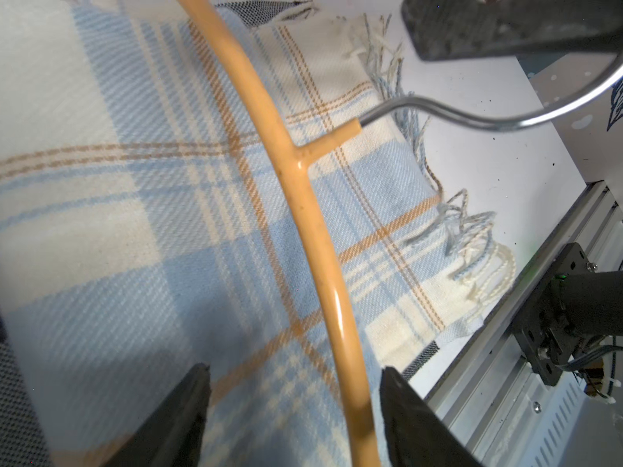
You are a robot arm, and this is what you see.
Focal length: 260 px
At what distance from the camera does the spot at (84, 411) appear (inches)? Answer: 3.3 inches
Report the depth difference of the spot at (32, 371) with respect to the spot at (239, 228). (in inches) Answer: -2.0 inches
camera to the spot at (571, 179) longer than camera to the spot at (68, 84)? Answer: Yes
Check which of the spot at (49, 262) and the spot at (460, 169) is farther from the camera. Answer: The spot at (460, 169)
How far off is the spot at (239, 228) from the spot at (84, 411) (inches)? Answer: 3.3 inches
